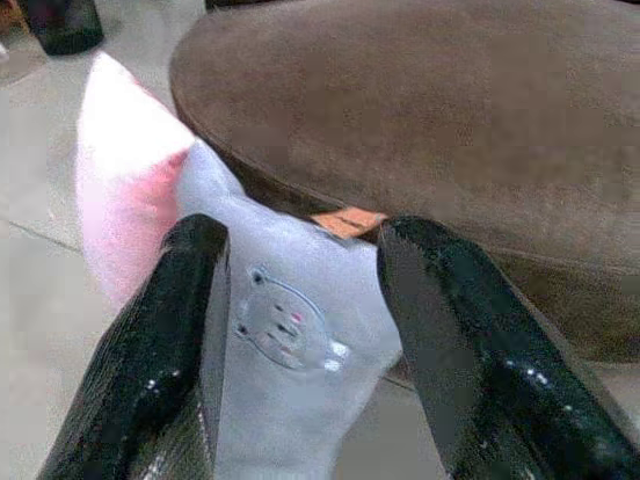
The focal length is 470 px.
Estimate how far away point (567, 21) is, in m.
0.518
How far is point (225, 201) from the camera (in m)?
0.405
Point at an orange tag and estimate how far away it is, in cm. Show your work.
Position in the image: (348, 223)
Opposite edges: (324, 228), (385, 214)
Apparent size = sqrt((385 - 324)^2 + (228 - 214)^2) = 63 px
True size: about 5.0 cm
Depth = focal length * true size / apparent size = 470 * 5.0 / 63 = 37.3 cm
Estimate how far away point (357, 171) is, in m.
0.386
